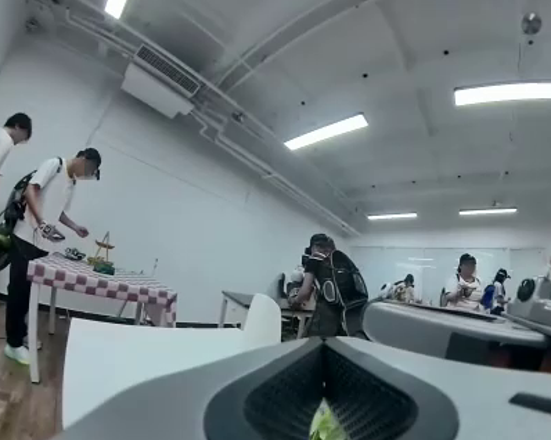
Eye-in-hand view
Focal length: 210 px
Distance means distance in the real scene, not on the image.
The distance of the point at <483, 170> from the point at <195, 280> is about 19 feet.
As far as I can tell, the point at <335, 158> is 14 feet from the camera.
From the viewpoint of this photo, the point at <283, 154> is 14 feet away.
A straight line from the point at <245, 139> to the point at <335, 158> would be 6 feet long.
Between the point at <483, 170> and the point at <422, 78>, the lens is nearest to the point at <422, 78>.
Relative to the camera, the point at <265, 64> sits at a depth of 8 feet.
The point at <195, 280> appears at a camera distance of 10 feet.
